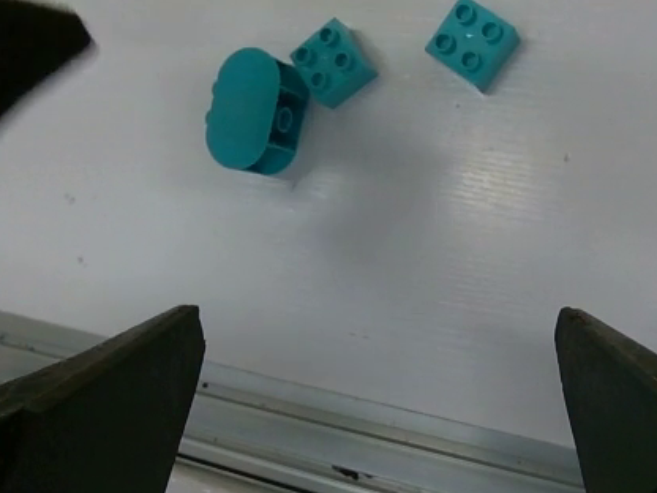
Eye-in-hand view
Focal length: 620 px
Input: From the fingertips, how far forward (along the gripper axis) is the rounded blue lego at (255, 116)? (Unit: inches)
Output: 6.7 in from the fingertips.
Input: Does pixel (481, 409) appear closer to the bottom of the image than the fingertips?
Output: Yes.
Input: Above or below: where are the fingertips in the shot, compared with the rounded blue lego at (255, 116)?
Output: In the shot, the fingertips are below the rounded blue lego at (255, 116).
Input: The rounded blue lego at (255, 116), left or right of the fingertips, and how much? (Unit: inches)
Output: 2.7 in to the left.
